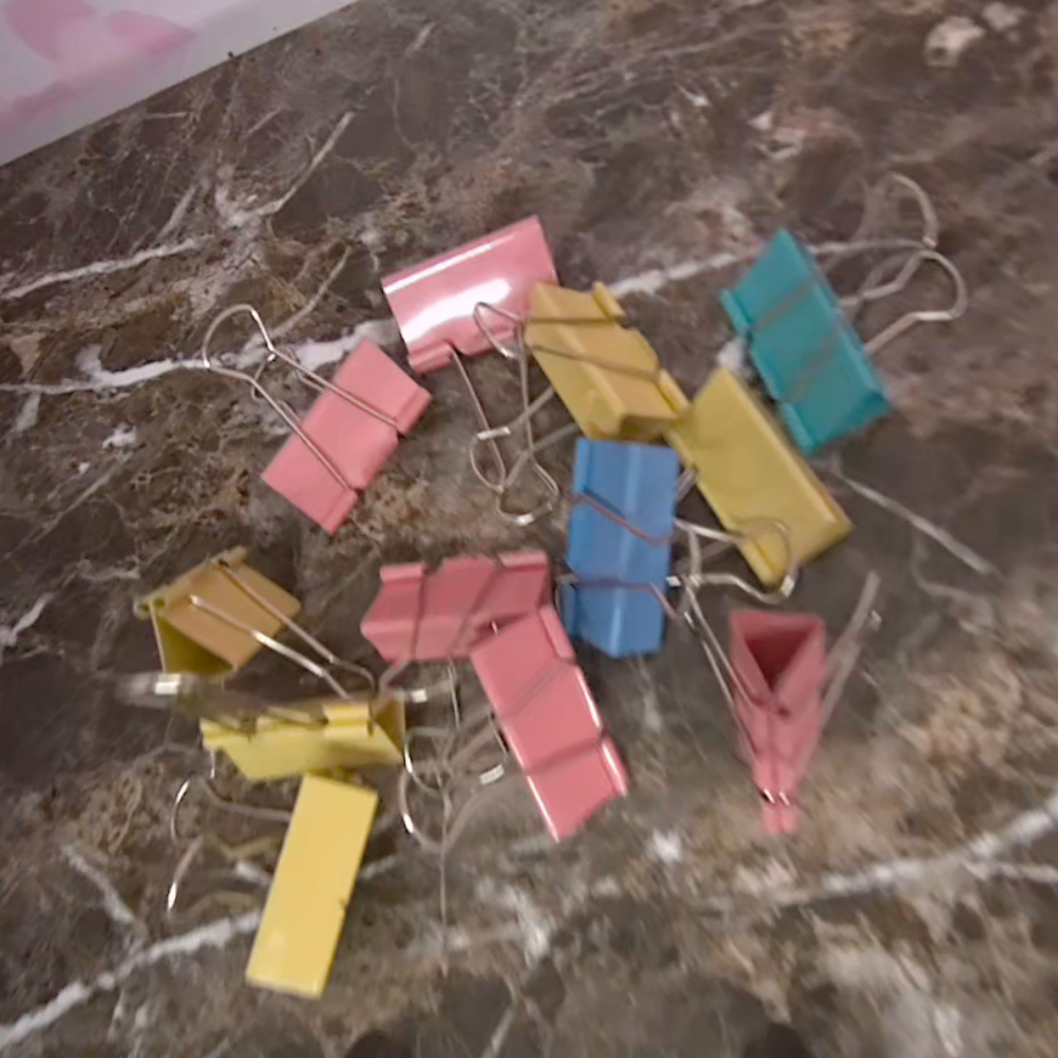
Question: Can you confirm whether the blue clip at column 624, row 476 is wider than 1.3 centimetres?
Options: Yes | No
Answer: Yes

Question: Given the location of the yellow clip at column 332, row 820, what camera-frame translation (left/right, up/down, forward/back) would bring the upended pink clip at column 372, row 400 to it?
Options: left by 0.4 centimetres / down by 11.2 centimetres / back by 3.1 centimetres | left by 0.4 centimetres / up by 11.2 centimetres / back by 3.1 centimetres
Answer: left by 0.4 centimetres / down by 11.2 centimetres / back by 3.1 centimetres

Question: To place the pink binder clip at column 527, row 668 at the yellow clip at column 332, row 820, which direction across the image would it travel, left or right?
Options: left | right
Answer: left

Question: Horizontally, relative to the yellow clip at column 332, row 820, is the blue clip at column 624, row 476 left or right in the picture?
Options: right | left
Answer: right

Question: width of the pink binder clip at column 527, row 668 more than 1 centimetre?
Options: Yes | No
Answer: Yes

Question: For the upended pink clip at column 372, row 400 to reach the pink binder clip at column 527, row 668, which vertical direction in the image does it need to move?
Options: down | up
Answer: down

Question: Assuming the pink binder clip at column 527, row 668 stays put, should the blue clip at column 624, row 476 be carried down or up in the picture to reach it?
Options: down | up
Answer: down

